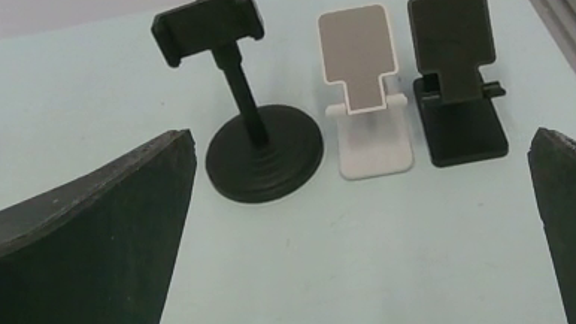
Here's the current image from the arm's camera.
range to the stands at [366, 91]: 49.4 cm
